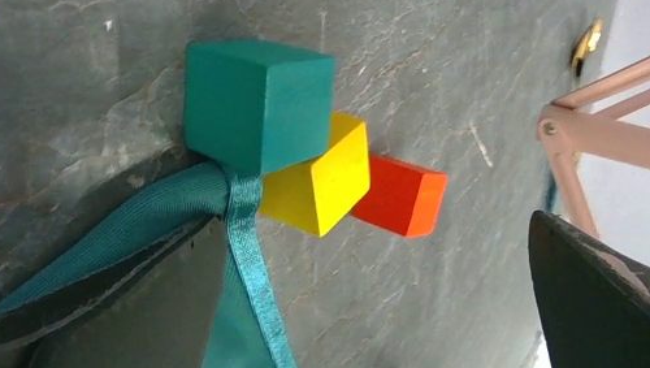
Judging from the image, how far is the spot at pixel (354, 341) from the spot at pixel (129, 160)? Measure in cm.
16.1 cm
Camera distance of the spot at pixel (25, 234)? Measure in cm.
About 11.4 cm from the camera.
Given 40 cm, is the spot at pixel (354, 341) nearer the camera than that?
Yes.
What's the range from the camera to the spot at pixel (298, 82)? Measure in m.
The spot at pixel (298, 82) sits about 0.127 m away.
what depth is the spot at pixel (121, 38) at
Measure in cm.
Maybe 11.6 cm.
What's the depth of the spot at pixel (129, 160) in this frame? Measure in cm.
Looks like 12.7 cm.
